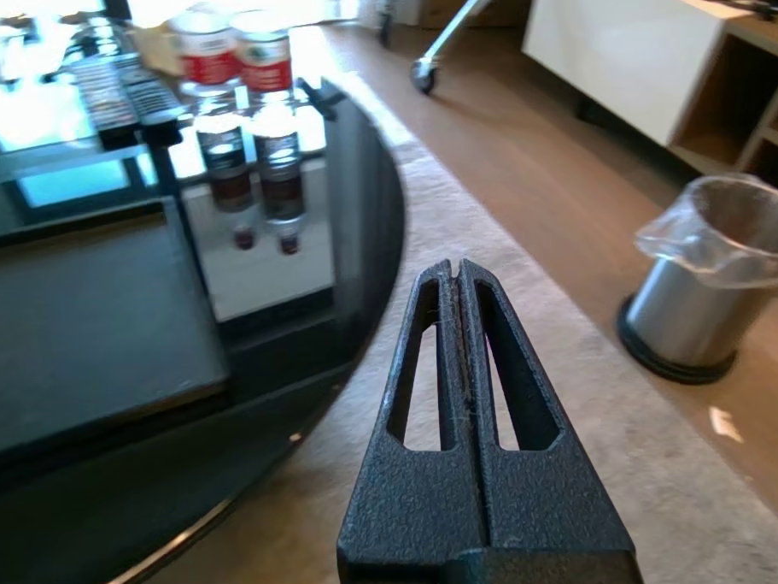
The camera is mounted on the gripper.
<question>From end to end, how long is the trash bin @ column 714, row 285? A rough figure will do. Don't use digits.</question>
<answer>thirty-five centimetres</answer>
